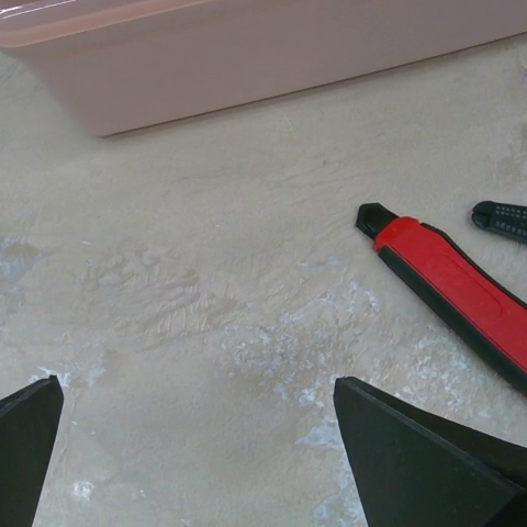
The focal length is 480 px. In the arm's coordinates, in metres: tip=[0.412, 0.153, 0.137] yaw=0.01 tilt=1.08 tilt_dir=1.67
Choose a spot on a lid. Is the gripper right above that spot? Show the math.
Lid: pixel (17, 24)
Going straight down, the gripper lands at: (233, 409)
Gap right in the picture ≈ -0.078 m
Gap up in the picture ≈ 0.154 m
Picture right, in the arm's axes = (cos(yaw), sin(yaw)) = (cos(0.01), sin(0.01)) = (1.000, 0.010)
Picture up, in the arm's axes = (-sin(yaw), cos(yaw)) = (-0.010, 1.000)
Move = gap right * picture right + gap up * picture up = -0.078 * (1.000, 0.010) + 0.154 * (-0.010, 1.000) = (-0.080, 0.153) m
Target = tip + move = (0.412, 0.153) + (-0.080, 0.153) = (0.332, 0.306) m
Distance to move = sqrt((-0.080)^2 + 0.153^2) = 0.173 m
Lined up (within 0.02 m)? 0.173 >= 0.02, so no
